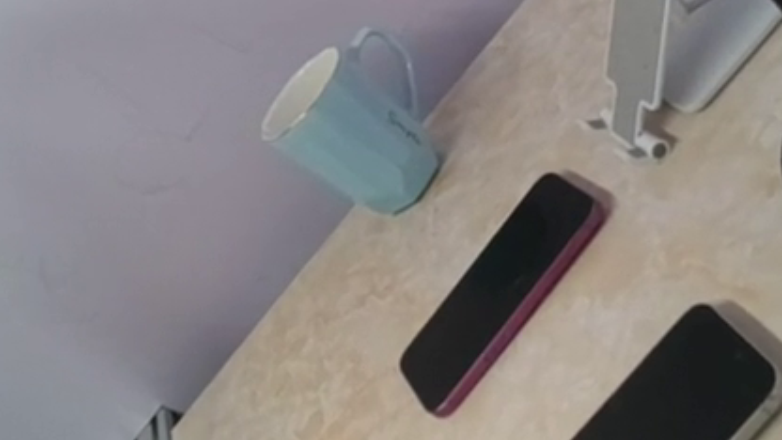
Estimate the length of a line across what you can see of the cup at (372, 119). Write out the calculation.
Actual size ≈ 12.1 cm
Edges: (301, 70), (438, 165)
Size in pixels = sqrt((438 - 301)^2 + (165 - 70)^2) = 167 px
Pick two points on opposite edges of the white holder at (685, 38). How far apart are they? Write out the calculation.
Actual size ≈ 7.9 cm
Edges: (614, 1), (719, 93)
Size in pixels = sqrt((719 - 614)^2 + (93 - 1)^2) = 140 px
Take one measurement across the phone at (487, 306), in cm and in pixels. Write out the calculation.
Actual size ≈ 14.5 cm
Edges: (418, 397), (579, 189)
Size in pixels = sqrt((579 - 418)^2 + (397 - 189)^2) = 263 px
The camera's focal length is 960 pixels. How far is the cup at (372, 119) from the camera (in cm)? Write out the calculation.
Depth = focal length * actual size / size in pixels = 960 * 12.1 / 167 = 69.6 cm
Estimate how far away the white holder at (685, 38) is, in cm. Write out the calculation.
Depth = focal length * actual size / size in pixels = 960 * 7.9 / 140 = 54.2 cm
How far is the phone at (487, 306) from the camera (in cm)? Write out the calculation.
Depth = focal length * actual size / size in pixels = 960 * 14.5 / 263 = 52.9 cm
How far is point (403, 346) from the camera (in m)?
0.581
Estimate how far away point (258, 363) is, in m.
0.717
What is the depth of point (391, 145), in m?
0.661
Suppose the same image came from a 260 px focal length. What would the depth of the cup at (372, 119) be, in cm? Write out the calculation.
Depth = focal length * actual size / size in pixels = 260 * 12.1 / 167 = 18.8 cm
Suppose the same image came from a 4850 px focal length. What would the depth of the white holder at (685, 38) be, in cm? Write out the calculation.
Depth = focal length * actual size / size in pixels = 4850 * 7.9 / 140 = 273.7 cm
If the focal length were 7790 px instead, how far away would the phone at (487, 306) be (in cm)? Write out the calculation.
Depth = focal length * actual size / size in pixels = 7790 * 14.5 / 263 = 429.5 cm
